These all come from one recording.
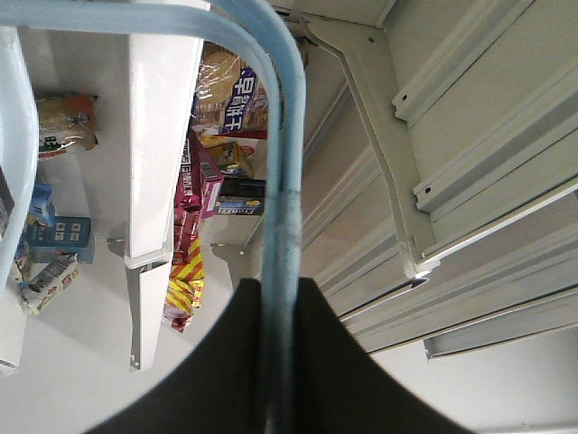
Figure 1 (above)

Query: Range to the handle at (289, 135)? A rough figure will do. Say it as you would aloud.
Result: one hundred four millimetres
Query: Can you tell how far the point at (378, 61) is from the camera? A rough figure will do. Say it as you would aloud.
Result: five hundred ninety-three millimetres
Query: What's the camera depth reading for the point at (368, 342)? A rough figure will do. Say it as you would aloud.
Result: one thousand two hundred three millimetres
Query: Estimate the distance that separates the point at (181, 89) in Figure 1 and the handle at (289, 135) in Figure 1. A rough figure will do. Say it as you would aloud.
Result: one hundred thirty-five millimetres
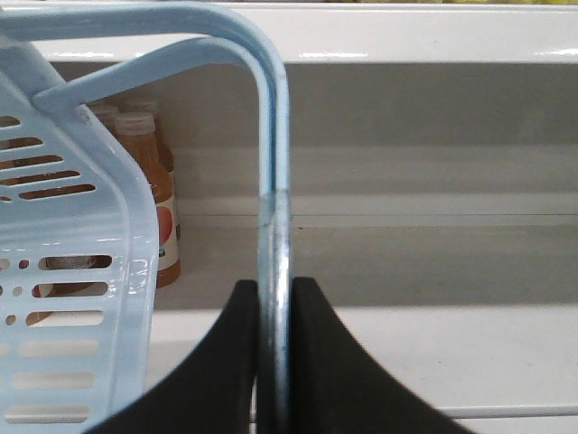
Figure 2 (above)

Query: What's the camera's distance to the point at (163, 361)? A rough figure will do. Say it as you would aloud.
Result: four hundred fifteen millimetres
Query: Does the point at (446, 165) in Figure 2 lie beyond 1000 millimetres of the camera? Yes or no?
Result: no
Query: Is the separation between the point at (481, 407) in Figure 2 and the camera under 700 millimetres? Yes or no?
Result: yes
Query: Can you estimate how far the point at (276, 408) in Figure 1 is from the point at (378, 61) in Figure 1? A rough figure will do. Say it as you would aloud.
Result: five hundred sixty-six millimetres
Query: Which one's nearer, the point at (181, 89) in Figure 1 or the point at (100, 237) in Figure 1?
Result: the point at (181, 89) in Figure 1
